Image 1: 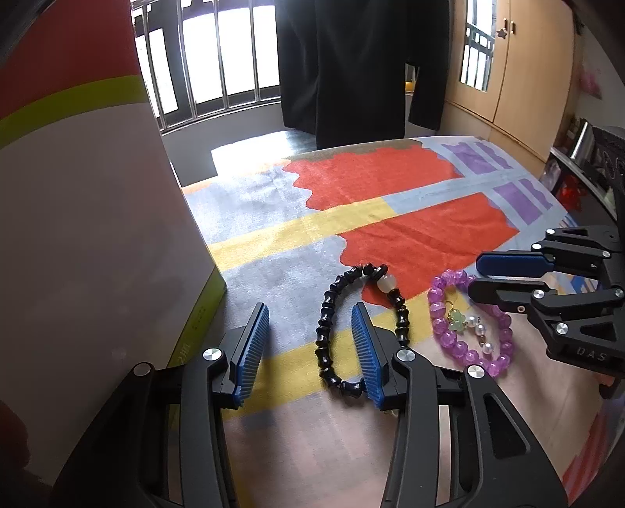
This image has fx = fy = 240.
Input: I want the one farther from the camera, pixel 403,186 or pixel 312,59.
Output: pixel 312,59
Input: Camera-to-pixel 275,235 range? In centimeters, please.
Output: roughly 16.4 cm
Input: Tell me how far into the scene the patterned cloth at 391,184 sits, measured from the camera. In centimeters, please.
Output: roughly 20.1 cm
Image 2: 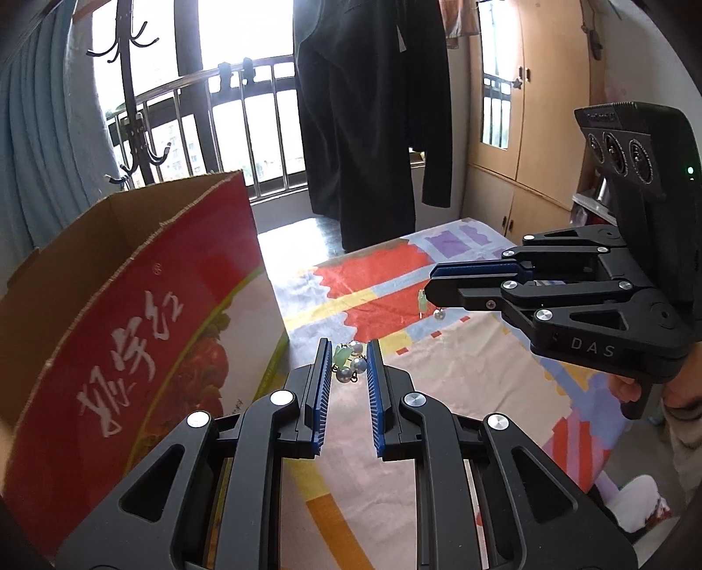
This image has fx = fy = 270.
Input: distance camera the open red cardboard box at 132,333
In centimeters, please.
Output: roughly 10.3 cm
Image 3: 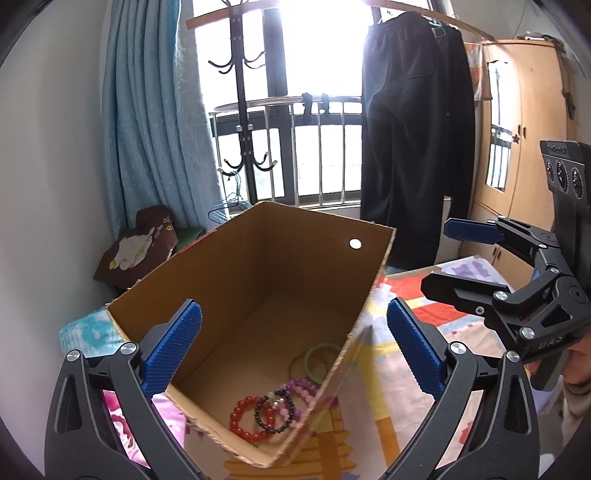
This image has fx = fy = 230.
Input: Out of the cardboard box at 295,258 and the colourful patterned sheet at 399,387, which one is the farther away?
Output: the cardboard box
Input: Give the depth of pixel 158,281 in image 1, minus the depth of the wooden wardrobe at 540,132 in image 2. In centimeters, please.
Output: -77.1 cm
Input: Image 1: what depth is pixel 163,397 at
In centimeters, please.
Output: roughly 6.2 cm
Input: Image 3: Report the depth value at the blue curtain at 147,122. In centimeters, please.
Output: roughly 71.6 cm
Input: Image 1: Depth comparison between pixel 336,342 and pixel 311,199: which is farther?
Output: pixel 311,199
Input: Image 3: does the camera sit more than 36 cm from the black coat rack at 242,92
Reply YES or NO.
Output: YES
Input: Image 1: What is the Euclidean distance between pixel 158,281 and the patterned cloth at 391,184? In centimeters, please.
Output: roughly 19.4 cm
